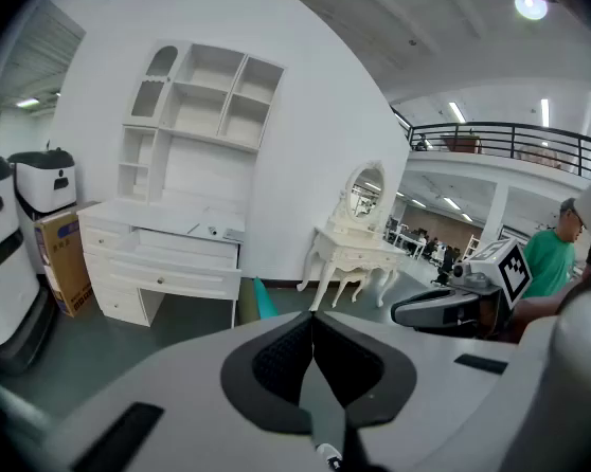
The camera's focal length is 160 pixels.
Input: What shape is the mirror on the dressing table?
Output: Oval
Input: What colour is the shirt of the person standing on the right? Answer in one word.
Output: Green
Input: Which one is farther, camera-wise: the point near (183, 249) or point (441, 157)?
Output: point (441, 157)
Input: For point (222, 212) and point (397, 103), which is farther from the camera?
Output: point (397, 103)
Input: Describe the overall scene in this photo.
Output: A large indoor space has a desk with shelves above it and a dressing table standing against a plain wall. Dark gripper jaws reach in from the bottom, and a person stands at the right near a second device with a printed square pattern. A railed upper level and more people at desks can be seen in the background.
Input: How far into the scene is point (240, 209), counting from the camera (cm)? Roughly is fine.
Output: roughly 132 centimetres
